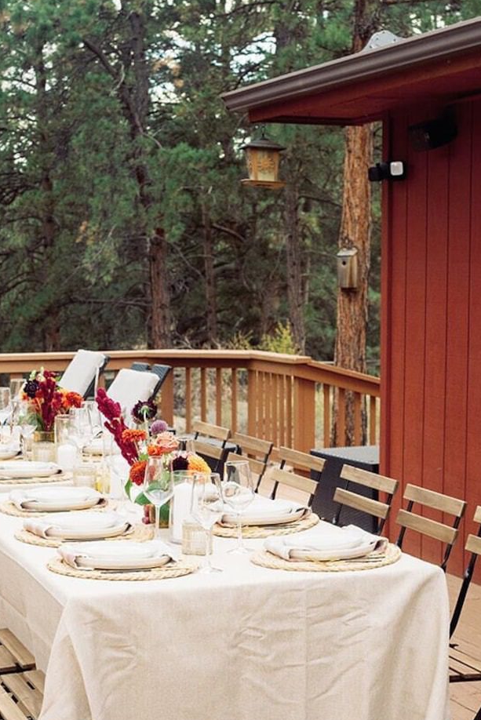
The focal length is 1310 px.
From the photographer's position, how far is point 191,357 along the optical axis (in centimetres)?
951

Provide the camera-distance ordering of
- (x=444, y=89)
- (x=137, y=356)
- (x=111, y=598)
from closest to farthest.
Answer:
1. (x=111, y=598)
2. (x=444, y=89)
3. (x=137, y=356)

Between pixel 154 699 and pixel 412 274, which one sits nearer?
pixel 154 699

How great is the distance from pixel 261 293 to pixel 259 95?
1184cm

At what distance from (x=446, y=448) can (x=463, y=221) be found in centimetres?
112

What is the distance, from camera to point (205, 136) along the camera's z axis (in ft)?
52.4

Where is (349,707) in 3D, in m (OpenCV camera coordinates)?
(0.27, 0.86, 3.27)

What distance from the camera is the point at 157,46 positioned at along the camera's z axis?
16.9m

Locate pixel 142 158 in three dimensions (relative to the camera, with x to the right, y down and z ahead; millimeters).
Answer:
(-1228, -2521, 16350)

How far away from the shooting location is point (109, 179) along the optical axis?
16408 mm

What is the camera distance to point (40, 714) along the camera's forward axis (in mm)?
3028

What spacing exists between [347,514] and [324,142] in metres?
10.0

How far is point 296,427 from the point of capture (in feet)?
30.2

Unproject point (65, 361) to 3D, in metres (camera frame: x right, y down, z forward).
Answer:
(-1.27, 0.01, 9.48)

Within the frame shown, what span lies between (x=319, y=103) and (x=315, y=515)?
3167mm

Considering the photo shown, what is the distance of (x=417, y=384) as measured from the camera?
22.3 ft

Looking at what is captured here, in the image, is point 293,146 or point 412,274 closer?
point 412,274

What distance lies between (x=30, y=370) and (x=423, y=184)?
12.5 feet

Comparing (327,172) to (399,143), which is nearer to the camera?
(399,143)

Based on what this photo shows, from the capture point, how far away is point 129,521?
3752 mm

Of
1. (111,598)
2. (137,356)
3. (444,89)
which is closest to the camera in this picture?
(111,598)

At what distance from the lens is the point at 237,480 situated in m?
3.54

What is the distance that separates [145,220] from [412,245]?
982cm
